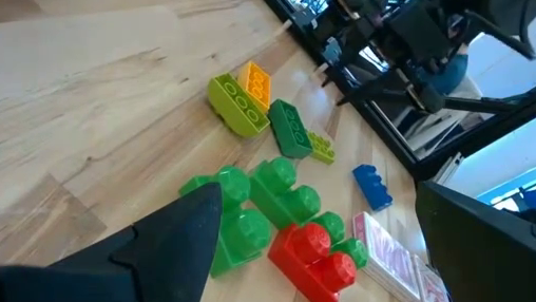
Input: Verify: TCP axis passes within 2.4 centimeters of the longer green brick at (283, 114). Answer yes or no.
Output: no
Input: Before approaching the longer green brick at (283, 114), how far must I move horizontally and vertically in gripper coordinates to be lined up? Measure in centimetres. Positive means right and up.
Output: [-2.2, -4.7]
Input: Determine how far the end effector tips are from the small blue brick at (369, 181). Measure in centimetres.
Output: 38.0
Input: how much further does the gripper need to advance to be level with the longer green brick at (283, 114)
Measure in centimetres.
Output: 26.3
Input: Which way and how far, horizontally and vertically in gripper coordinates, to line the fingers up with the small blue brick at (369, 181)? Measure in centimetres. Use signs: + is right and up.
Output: [9.5, -16.2]
